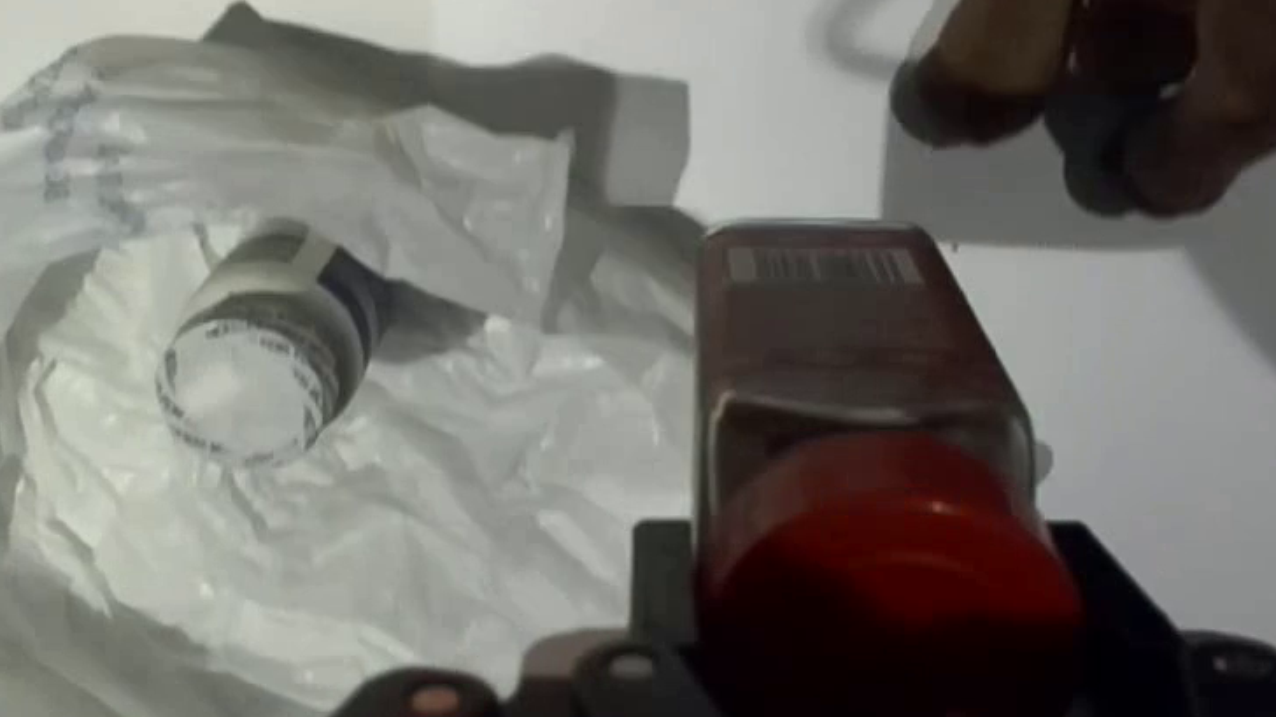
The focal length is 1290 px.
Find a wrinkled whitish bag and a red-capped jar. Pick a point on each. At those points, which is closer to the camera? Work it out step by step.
Wrinkled whitish bag: pixel (90, 607), depth ≈ 43.5 cm
Red-capped jar: pixel (893, 612), depth ≈ 14.5 cm
Depths: 14.5 < 43.5
Closer to the camera: red-capped jar
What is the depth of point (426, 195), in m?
0.282
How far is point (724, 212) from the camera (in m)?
0.360
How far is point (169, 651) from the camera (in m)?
0.436
